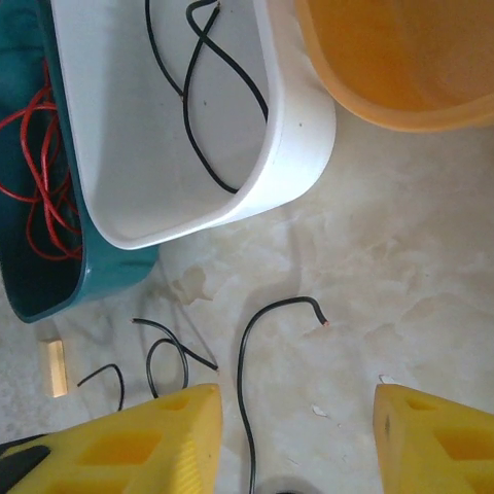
With the camera turning leftward, would whatever is at the centre of the current view leave the shot earlier or later than the small wooden block located at column 51, row 350? Earlier.
To push the teal plastic tray located at column 42, row 287 off the nearer of the photo's left and right edges, which side of it do I poke, right or left? Right.
